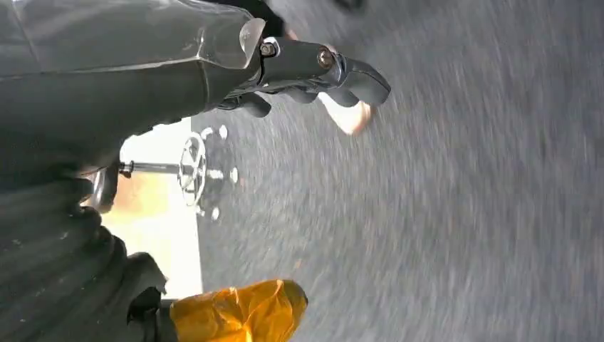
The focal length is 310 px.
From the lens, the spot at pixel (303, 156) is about 0.88 m away.
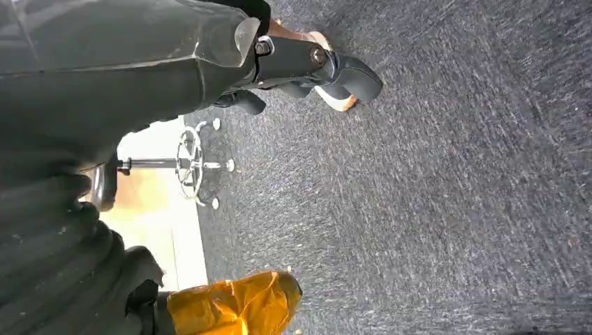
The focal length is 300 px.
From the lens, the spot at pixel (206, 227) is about 1.24 m away.
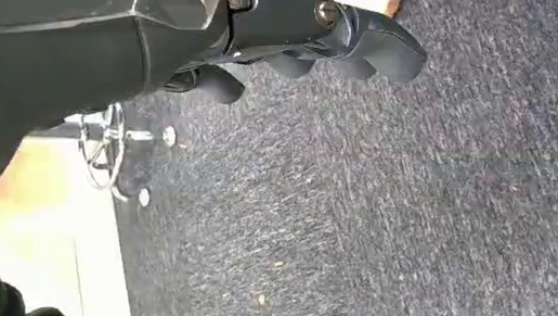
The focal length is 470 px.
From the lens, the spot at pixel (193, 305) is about 1.01 m away.
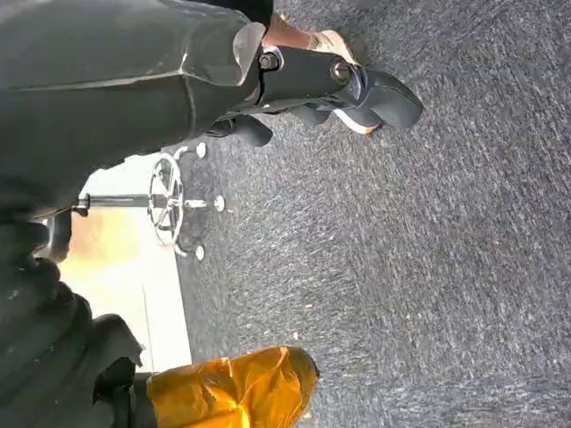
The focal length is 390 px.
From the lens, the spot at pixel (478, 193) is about 0.54 m away.
